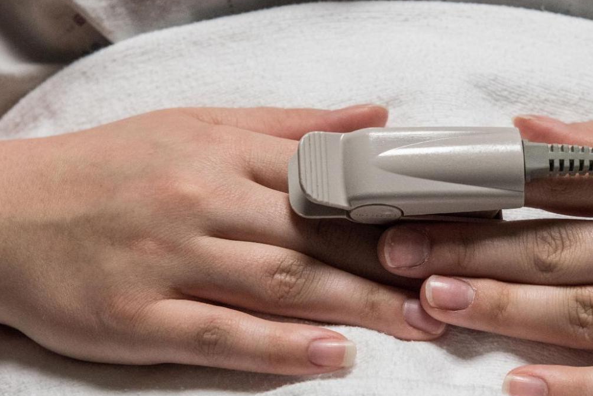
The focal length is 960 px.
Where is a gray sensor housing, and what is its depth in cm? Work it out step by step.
Position in the image: (409, 174)
Edge pixels: (288, 179), (525, 169)
Span in pixels = √((525 - 288)² + (179 - 169)²) = 237 px
Actual span ≈ 6.5 cm
Depth = focal length · actual span / span in pixels = 960 · 6.5 / 237 = 26.3 cm
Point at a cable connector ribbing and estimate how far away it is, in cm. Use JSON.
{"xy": [578, 161], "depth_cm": 27.1}
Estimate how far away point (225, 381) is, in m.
0.285
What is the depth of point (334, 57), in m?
0.335
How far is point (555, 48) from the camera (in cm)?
34.1
